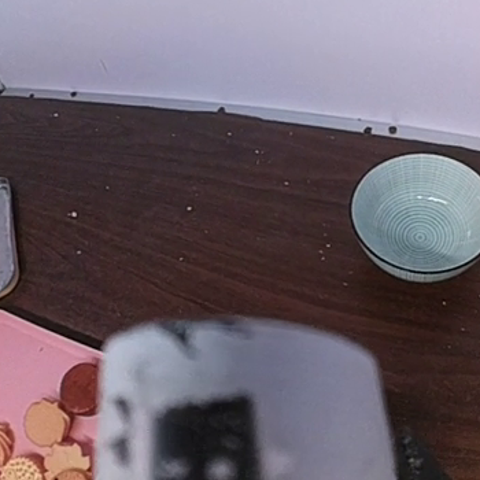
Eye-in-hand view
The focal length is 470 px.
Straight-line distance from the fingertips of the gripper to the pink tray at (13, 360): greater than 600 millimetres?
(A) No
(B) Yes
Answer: A
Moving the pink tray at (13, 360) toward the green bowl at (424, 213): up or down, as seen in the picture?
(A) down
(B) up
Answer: B
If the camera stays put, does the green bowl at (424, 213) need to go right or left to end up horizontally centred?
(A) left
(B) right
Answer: A
